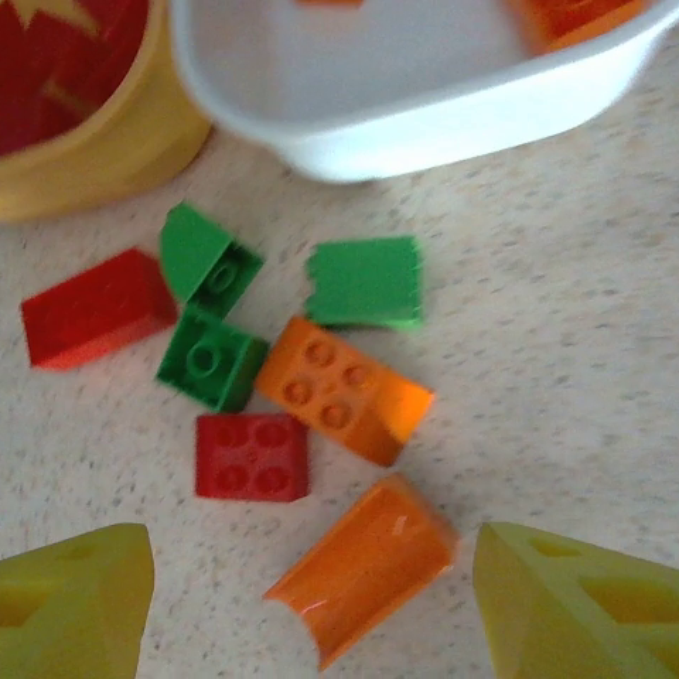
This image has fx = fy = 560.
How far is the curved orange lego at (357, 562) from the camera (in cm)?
16.5
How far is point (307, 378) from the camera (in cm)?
19.9
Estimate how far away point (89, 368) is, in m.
0.255
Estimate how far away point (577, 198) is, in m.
0.196
